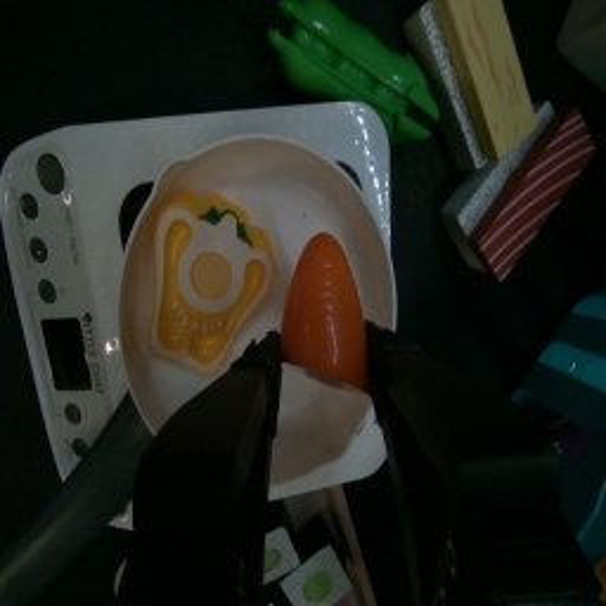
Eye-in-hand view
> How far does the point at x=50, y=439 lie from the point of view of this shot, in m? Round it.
0.19 metres.
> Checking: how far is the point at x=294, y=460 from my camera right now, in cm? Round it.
18 centimetres.
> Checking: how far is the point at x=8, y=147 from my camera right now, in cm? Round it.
18 centimetres.
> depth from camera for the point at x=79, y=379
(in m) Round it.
0.18 metres.
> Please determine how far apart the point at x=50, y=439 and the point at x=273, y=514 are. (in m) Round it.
0.12 metres.
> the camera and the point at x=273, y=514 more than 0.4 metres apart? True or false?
False.
